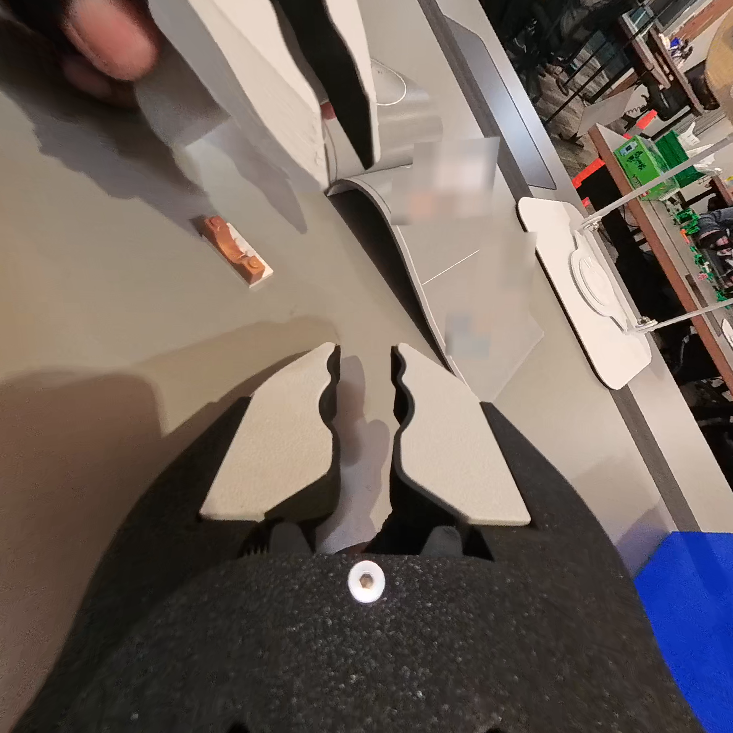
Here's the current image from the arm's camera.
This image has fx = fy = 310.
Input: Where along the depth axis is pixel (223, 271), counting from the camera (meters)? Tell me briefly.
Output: Looks like 0.150 metres.
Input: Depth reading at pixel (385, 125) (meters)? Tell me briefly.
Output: About 0.210 metres from the camera.
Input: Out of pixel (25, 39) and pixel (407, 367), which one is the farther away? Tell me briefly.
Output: It would be pixel (25, 39).
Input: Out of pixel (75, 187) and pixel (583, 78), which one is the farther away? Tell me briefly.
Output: pixel (583, 78)
